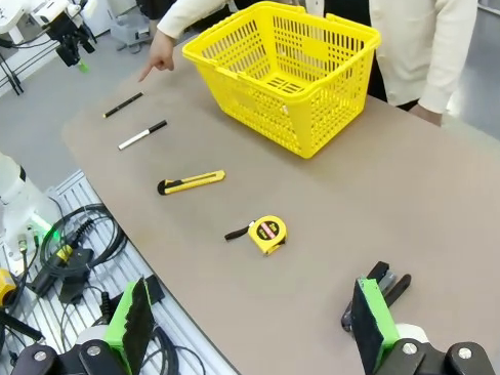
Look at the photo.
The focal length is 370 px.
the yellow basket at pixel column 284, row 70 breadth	39.2 cm
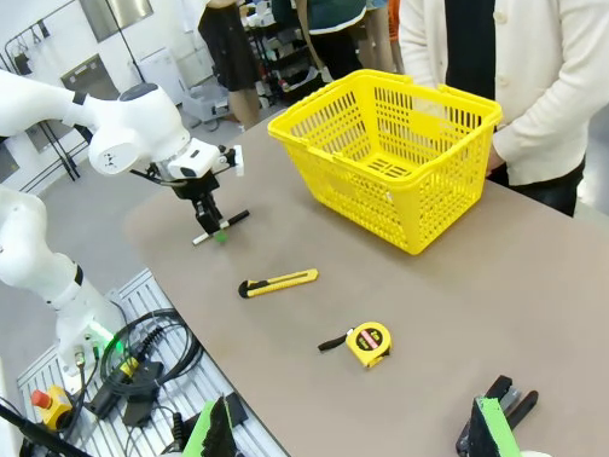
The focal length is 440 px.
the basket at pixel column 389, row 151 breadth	39.4 cm
